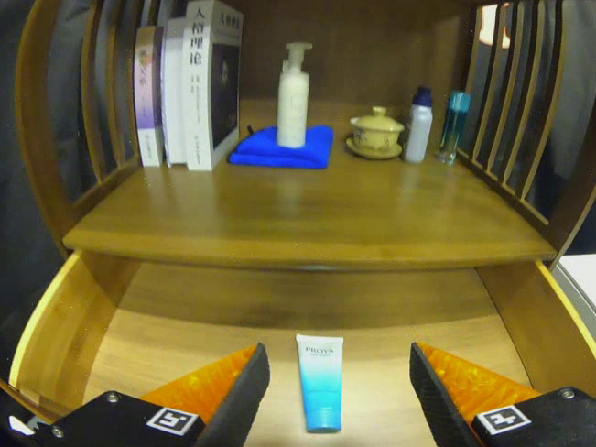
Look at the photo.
**Question:** How wide is the lidded tea cup, so I know how far to open the claw? [inches] No need to be exact.
**Answer:** 3 inches

**Question:** depth check: the white-and-blue tube vs the folded blue cloth, which is farther
**Answer:** the folded blue cloth

**Question:** What's the distance between the white-and-blue tube at [320, 381] and the white pump bottle at [293, 97]? [inches] No need to be exact.
**Answer:** 16 inches

**Question:** What distance is there between the folded blue cloth at [279, 155] and the lidded tea cup at [375, 132]? [inches] No need to be exact.
**Answer:** 6 inches

